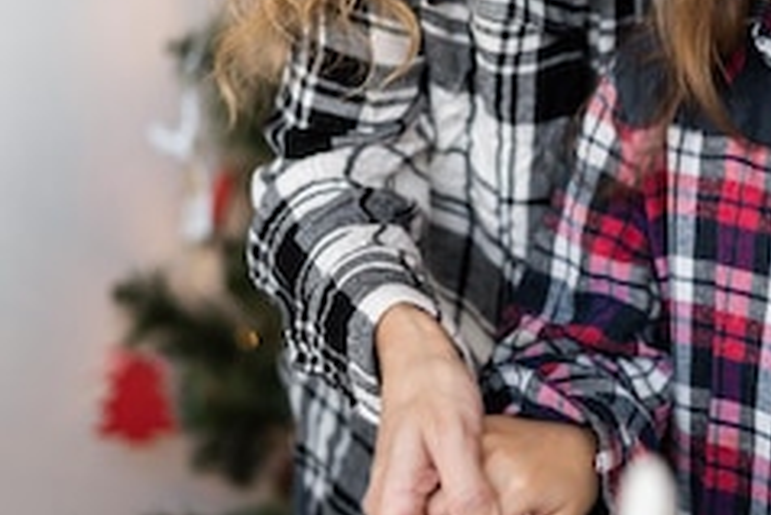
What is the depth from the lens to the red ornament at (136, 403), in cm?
328.3
